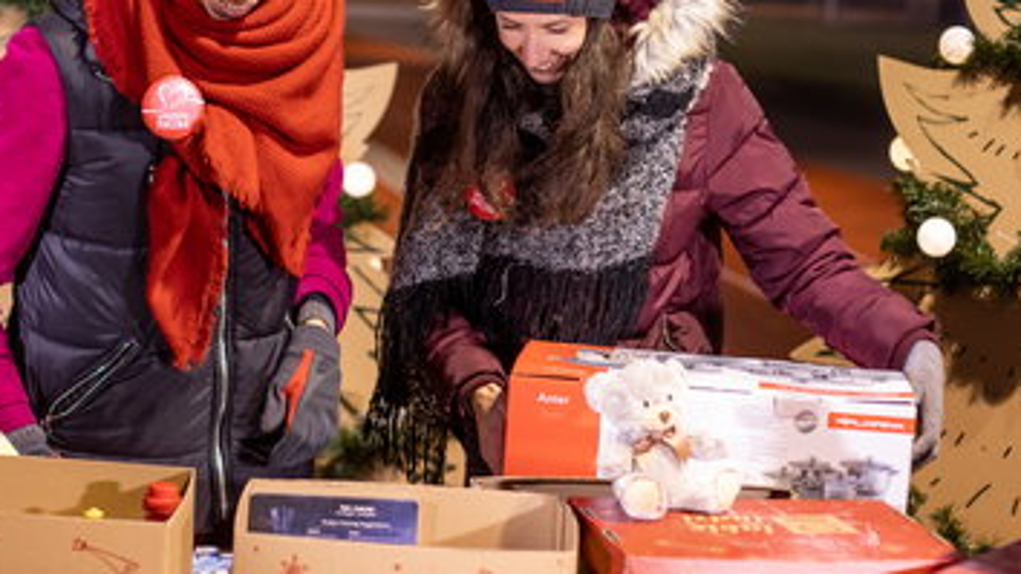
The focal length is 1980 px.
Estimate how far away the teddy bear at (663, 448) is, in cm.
212.5
